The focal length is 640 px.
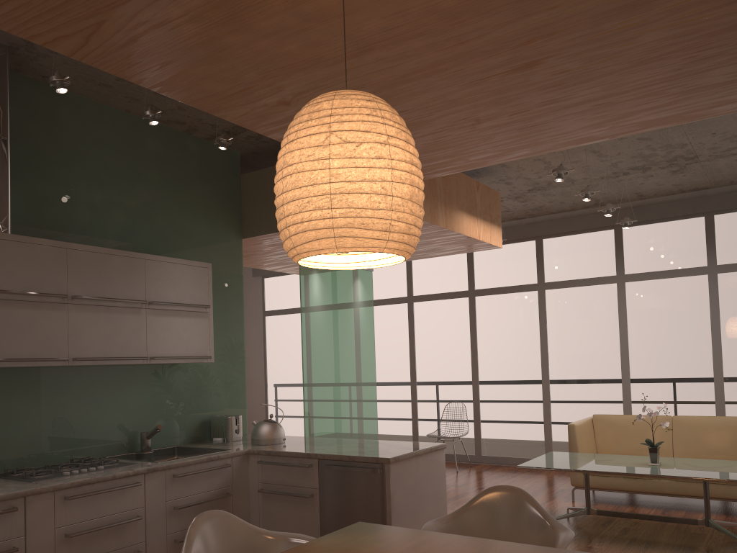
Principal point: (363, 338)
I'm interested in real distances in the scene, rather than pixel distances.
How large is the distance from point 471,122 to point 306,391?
347 centimetres

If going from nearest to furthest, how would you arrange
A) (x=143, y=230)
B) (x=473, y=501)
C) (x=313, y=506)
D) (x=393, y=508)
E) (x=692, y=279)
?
(x=473, y=501), (x=393, y=508), (x=313, y=506), (x=143, y=230), (x=692, y=279)

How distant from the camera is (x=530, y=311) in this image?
867 centimetres

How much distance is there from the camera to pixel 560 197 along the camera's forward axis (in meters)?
7.65

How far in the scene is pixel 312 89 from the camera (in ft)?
9.94

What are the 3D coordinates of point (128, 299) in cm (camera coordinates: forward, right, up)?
(412, -153, 25)

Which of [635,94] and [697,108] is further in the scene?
[697,108]

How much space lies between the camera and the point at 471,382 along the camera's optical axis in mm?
9146

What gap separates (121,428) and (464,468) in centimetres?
536

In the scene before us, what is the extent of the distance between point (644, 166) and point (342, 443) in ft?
14.3

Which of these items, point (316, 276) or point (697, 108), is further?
point (316, 276)

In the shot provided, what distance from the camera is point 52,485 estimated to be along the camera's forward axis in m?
3.35

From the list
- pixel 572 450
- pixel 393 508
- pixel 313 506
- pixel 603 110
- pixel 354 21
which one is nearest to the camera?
pixel 354 21

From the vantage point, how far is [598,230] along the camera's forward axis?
26.8 feet

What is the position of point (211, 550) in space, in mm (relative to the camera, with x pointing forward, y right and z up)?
(2687, -646, -897)

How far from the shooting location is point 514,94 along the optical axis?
3.17m

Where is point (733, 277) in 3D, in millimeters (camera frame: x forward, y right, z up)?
(7320, 4263, 699)

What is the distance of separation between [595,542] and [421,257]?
336 centimetres

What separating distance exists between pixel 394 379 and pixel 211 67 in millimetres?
7420

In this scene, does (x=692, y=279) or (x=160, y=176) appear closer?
(x=160, y=176)

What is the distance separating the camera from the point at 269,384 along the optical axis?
37.2 feet

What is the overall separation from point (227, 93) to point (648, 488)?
17.2ft

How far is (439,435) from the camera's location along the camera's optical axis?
30.9 ft
